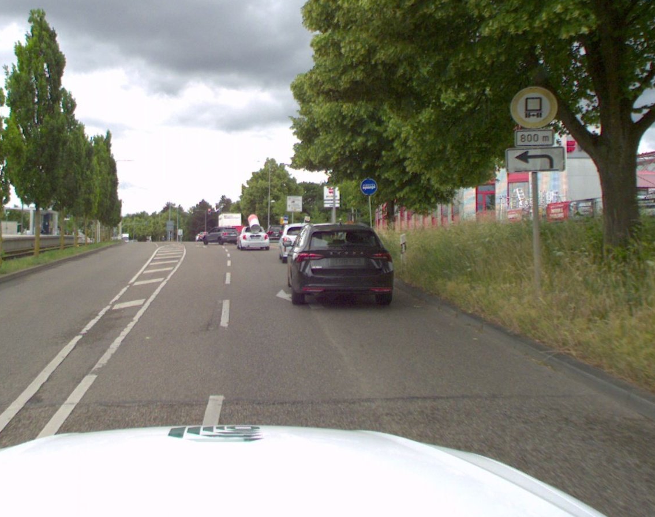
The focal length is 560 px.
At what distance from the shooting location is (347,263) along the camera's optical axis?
933cm

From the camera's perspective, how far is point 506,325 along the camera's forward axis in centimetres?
778

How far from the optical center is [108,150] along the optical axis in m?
49.1

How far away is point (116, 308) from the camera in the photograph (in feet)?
30.6

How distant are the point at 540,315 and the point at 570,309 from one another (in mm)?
358

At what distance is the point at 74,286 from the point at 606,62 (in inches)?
446

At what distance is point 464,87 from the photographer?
390 inches

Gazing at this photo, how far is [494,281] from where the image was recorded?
974 centimetres

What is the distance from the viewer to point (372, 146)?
21.5m

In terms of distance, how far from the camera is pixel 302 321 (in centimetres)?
857

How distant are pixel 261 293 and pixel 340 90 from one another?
14.3ft

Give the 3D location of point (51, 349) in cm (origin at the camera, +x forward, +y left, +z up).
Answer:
(627, 331, -110)

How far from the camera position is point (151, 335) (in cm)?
722

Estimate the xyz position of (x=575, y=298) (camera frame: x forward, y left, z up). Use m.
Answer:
(7.41, -2.78, -0.43)

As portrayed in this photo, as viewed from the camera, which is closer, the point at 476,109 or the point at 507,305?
the point at 507,305

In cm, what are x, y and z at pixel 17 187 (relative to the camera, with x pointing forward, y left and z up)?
(2210, 1352, 299)

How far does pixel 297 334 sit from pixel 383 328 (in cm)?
135

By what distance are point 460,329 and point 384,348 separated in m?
1.63

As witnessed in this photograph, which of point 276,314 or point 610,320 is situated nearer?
point 610,320

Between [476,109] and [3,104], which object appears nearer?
[476,109]

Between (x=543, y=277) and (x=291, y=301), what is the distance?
376 centimetres

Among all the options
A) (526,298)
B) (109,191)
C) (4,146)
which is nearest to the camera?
(526,298)

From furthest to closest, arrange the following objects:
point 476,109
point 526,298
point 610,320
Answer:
point 476,109
point 526,298
point 610,320
